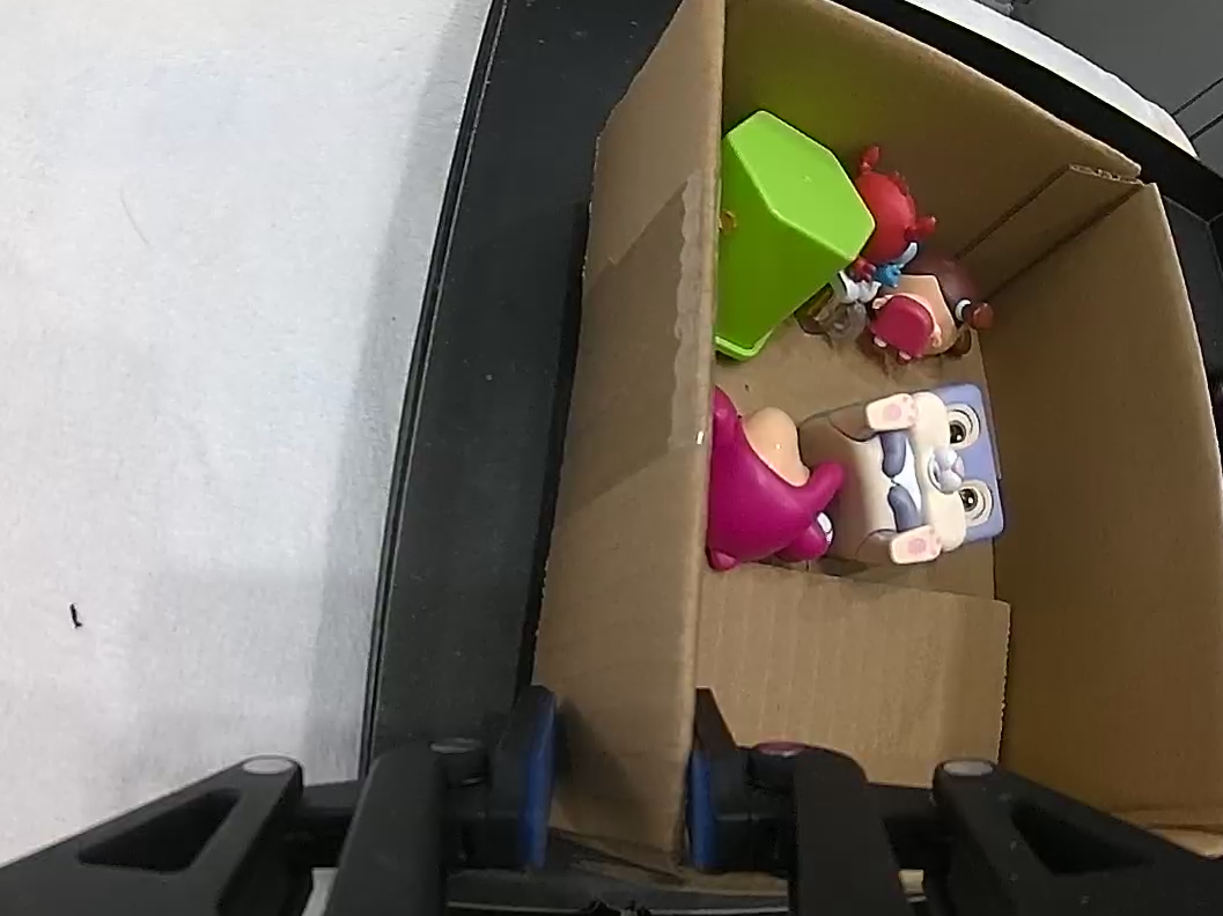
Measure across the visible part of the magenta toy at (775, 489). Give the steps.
Real size ≈ 3.8 cm
Opposite edges: (772, 556), (779, 411)
Size in the image = sqrt((779 - 772)^2 + (556 - 411)^2) = 145 px
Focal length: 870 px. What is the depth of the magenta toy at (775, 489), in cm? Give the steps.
Depth = focal length * real size / size in the image = 870 * 3.8 / 145 = 22.8 cm
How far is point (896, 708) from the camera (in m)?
0.237
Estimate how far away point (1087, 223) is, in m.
0.246
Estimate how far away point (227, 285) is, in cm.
22.2
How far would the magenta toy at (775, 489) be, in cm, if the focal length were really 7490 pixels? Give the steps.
Depth = focal length * real size / size in the image = 7490 * 3.8 / 145 = 196.3 cm
